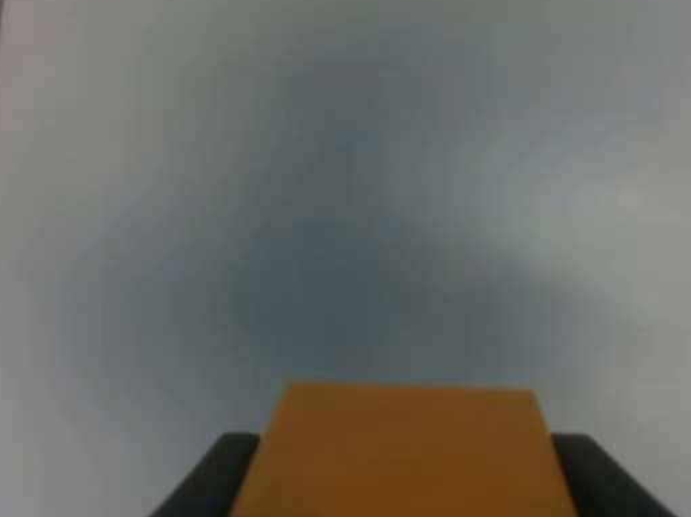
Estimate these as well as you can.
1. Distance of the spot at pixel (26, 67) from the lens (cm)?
The depth of the spot at pixel (26, 67) is 27 centimeters.
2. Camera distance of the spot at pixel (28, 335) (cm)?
From the viewpoint of this photo, the spot at pixel (28, 335) is 29 centimeters away.
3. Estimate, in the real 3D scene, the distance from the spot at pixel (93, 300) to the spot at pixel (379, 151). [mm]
Taking depth into account, the spot at pixel (93, 300) and the spot at pixel (379, 151) are 108 millimeters apart.
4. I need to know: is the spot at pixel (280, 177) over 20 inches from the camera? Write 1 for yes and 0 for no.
0
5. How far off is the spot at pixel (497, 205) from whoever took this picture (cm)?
The distance between the lens and the spot at pixel (497, 205) is 27 centimeters.
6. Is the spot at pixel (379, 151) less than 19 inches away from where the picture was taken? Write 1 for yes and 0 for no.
1
